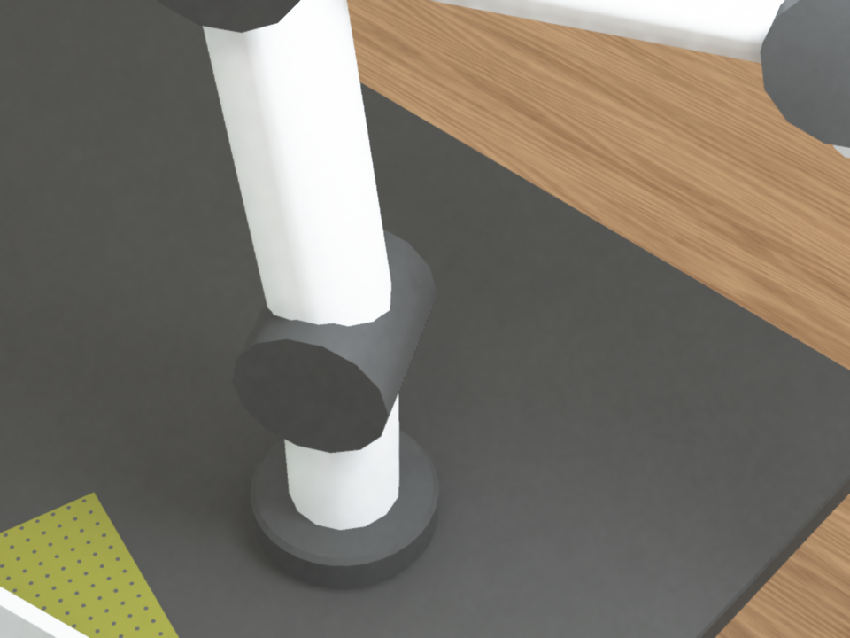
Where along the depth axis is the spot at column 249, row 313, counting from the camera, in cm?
Roughly 137.5 centimeters.
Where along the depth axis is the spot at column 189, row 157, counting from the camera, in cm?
Roughly 151.0 centimeters.
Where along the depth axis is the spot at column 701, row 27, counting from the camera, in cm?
Roughly 85.1 centimeters.
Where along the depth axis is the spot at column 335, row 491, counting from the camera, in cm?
Roughly 114.9 centimeters.
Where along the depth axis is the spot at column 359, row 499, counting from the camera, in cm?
Roughly 115.9 centimeters.
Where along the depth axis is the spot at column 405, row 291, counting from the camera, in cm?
Roughly 108.0 centimeters.
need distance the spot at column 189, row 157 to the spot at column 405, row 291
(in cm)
Estimated: 49.1 centimeters.
